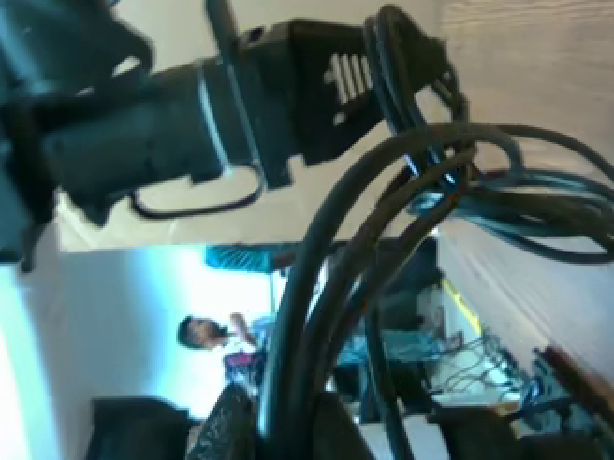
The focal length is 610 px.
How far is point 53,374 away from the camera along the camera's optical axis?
37.8cm

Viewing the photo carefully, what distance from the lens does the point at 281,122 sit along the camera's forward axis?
285 millimetres

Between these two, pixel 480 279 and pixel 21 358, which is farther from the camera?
pixel 480 279

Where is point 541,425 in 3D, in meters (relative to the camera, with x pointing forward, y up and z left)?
(0.580, -0.183, -0.221)

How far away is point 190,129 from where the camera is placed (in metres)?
0.292

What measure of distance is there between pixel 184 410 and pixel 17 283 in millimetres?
203

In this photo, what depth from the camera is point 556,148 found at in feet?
1.949

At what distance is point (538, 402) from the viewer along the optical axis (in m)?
0.597

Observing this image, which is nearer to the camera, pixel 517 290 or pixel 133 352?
pixel 517 290

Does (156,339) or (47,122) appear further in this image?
(156,339)

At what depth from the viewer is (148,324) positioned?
3.896 m

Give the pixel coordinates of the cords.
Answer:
(345,275)

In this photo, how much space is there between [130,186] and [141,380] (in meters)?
3.941

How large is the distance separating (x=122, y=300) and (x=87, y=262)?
0.322 meters

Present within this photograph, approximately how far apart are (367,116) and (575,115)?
1.087 ft

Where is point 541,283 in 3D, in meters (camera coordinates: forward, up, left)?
(0.646, -0.056, -0.248)

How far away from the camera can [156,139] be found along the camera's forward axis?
0.964 ft

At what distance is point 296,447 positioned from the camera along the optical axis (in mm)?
82
